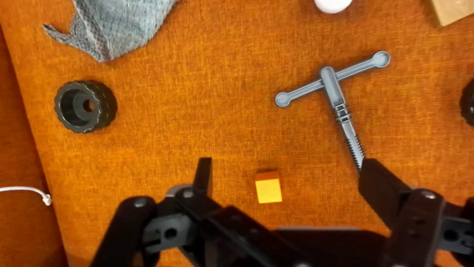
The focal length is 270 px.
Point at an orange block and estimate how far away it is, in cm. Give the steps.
Location: (267, 179)
Endpoints: (266, 172), (270, 202)
Span in the image = √((270 - 266)² + (202 - 172)²) = 30 px
Real span ≈ 3.2 cm
Depth = focal length × real span / span in the image = 270 × 3.2 / 30 = 28.8 cm
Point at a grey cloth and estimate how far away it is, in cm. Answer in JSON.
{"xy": [114, 24], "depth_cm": 27.3}
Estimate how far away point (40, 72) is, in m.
0.323
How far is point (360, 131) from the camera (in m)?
0.281
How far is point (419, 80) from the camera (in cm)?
26.1
